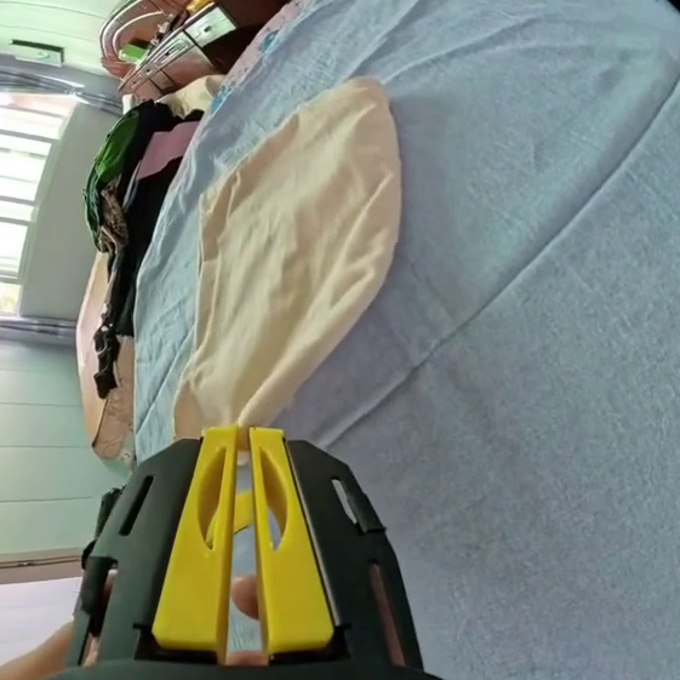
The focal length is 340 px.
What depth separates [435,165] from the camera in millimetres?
243

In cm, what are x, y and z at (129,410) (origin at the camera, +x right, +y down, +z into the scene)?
(-90.9, 26.6, 125.2)

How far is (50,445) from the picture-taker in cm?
157.9

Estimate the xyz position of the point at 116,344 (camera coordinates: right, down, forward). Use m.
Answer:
(-0.881, -0.027, 1.177)

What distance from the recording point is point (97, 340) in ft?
4.44

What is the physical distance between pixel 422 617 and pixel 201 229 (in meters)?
0.44

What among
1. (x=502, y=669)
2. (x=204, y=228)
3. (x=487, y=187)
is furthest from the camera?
(x=204, y=228)

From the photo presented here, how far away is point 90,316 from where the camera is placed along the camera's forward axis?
70.32 inches

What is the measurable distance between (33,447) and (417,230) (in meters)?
2.43

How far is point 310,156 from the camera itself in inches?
11.80

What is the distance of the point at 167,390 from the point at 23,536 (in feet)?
5.69

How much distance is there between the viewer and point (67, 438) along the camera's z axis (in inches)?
67.60

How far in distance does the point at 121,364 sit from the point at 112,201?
651 mm

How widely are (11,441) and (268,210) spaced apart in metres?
2.37

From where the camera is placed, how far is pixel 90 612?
0.04m

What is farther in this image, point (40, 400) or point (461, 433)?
point (40, 400)

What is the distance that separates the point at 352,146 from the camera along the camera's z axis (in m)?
0.26

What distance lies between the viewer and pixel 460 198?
0.745ft

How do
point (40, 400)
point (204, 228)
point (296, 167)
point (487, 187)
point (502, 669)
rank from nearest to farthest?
point (502, 669)
point (487, 187)
point (296, 167)
point (204, 228)
point (40, 400)

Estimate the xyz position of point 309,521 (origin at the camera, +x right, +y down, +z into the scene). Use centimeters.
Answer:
(-0.6, 4.3, 7.3)

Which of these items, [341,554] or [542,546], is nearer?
[341,554]

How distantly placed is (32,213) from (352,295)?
3086mm

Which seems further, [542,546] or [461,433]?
[461,433]
